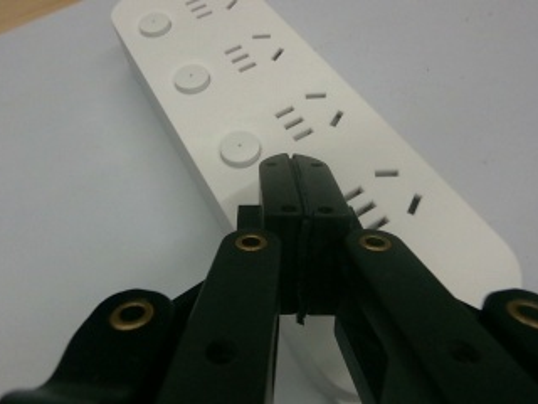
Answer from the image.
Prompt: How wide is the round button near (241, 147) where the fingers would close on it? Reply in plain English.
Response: It measures about 1.4 centimetres.

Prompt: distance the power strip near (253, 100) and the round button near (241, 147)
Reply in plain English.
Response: Looks like 2.5 centimetres.

